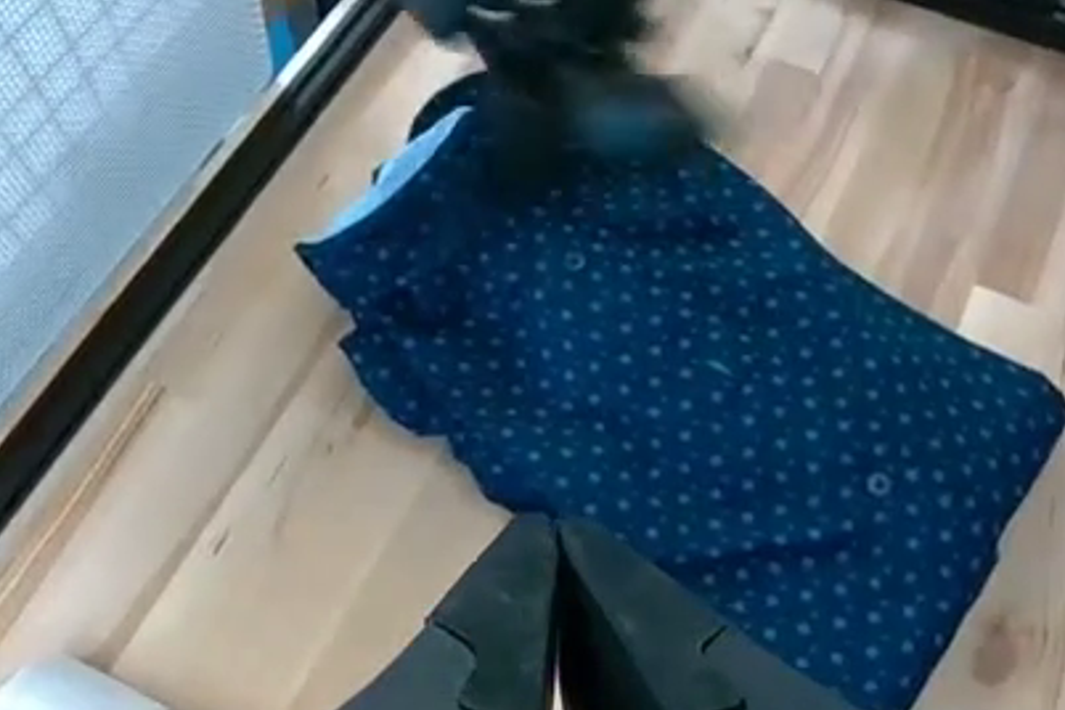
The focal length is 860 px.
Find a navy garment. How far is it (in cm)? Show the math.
Location: (674, 380)
Opposite edges: (388, 198), (994, 556)
Span in pixels = sqrt((994 - 388)^2 + (556 - 198)^2) = 704 px
Physical span ≈ 35.7 cm
Depth = focal length * physical span / span in pixels = 860 * 35.7 / 704 = 43.6 cm
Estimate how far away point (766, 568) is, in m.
0.415
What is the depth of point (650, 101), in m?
0.328
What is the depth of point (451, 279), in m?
0.477
